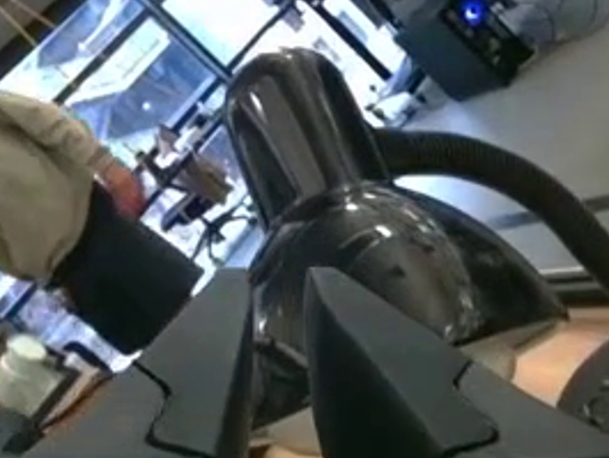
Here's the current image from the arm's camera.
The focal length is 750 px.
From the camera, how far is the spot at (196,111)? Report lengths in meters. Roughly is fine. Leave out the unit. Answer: 4.54
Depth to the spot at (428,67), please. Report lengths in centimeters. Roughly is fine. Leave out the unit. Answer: 383
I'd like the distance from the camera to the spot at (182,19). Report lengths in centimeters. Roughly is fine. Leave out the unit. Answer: 445
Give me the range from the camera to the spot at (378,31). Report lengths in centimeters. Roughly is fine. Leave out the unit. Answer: 408
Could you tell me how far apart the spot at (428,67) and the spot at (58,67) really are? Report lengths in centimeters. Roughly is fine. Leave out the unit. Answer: 218
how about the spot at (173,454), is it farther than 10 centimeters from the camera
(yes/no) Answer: no
